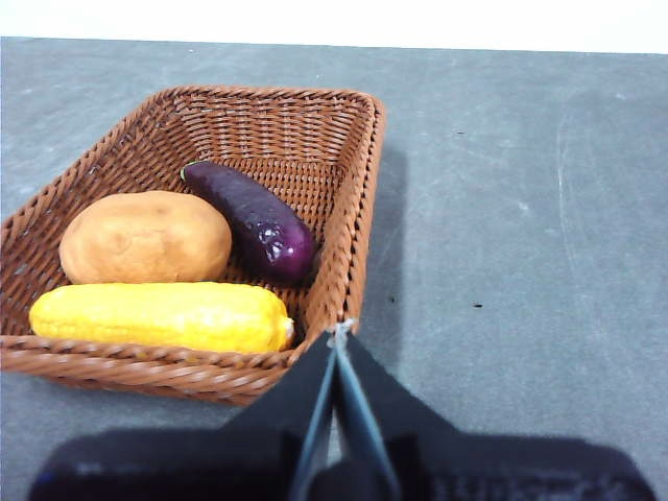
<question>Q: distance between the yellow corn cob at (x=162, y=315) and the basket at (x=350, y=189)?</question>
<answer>Approximately 5.5 inches.</answer>
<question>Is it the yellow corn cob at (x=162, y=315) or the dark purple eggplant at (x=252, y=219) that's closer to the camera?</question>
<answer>The yellow corn cob.</answer>
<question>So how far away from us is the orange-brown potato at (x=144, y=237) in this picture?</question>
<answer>Approximately 9.3 inches.</answer>
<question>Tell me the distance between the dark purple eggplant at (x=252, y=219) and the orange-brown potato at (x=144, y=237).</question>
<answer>Approximately 2.4 inches.</answer>
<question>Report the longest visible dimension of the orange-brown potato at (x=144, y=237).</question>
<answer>Approximately 3.4 inches.</answer>
